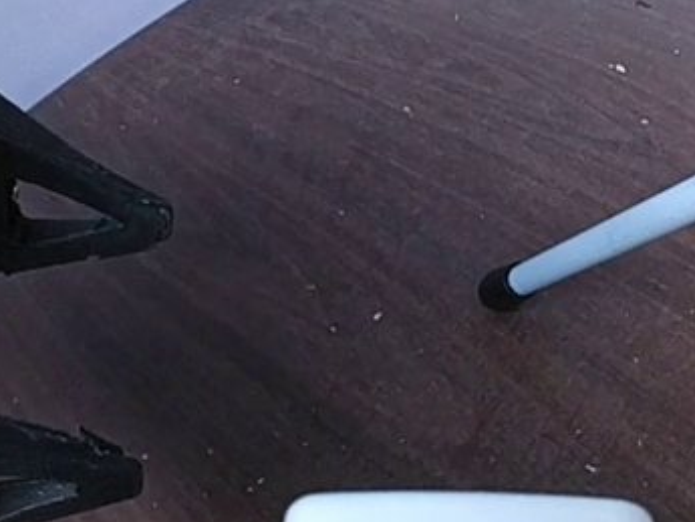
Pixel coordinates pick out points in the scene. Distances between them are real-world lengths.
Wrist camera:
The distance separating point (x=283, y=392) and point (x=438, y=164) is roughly 6.1 inches.
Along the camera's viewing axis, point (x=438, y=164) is 14.9 inches out.
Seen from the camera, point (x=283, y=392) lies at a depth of 12.0 inches.
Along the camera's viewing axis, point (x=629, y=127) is 14.6 inches out.
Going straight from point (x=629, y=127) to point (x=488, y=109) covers 3.3 inches.
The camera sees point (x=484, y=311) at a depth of 12.2 inches.
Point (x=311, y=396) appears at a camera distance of 11.8 inches.
